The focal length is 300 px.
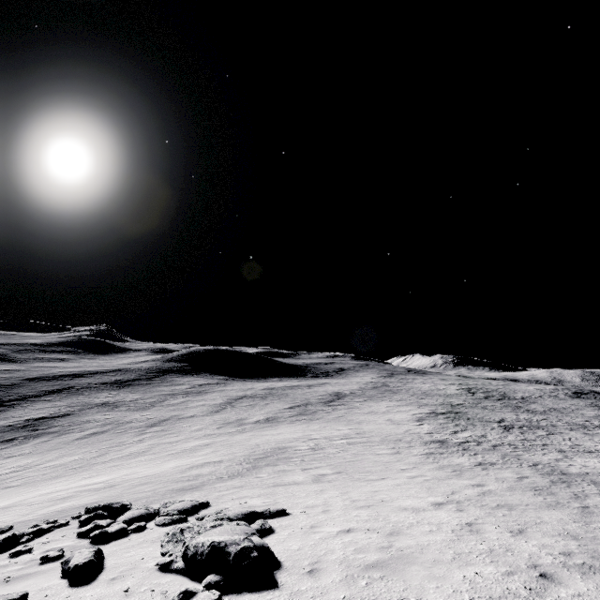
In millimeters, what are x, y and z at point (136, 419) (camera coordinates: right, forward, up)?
(-24641, 45188, -18004)

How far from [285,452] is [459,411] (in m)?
32.2

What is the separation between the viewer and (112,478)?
65.5ft

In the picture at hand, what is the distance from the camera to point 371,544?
22.7 feet

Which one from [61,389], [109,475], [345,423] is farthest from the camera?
[61,389]

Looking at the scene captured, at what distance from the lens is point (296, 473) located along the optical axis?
1584 cm

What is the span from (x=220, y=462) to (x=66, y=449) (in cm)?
2506

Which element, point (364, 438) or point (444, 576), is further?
point (364, 438)

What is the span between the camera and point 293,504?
10.7m

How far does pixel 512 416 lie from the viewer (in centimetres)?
3981

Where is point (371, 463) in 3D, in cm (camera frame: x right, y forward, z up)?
(411, 1720, -938)

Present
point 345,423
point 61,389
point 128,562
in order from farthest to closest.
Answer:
1. point 61,389
2. point 345,423
3. point 128,562

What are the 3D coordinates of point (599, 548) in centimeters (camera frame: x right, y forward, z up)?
(635, 636, -528)

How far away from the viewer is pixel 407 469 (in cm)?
1544

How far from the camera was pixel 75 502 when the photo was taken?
1490 centimetres

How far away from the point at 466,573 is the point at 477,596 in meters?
0.80

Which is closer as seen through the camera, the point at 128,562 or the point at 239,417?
the point at 128,562

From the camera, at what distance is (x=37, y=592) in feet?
19.9

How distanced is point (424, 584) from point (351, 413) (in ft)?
123

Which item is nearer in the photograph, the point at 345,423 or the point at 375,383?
the point at 345,423

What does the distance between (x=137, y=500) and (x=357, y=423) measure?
25.6m

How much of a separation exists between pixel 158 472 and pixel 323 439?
13.4 meters

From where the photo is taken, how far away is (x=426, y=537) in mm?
7184
